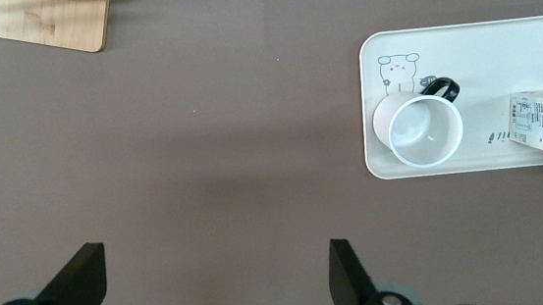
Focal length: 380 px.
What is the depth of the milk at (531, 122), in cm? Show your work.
Actual size ≈ 7.7 cm
Edge pixels: (531, 91), (531, 146)
Apparent size = 146 - 91 = 55 px
Distance = focal length * actual size / apparent size = 380 * 7.7 / 55 = 53.2 cm
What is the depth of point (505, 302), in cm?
60.5
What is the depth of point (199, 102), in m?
0.57
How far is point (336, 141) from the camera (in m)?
0.57
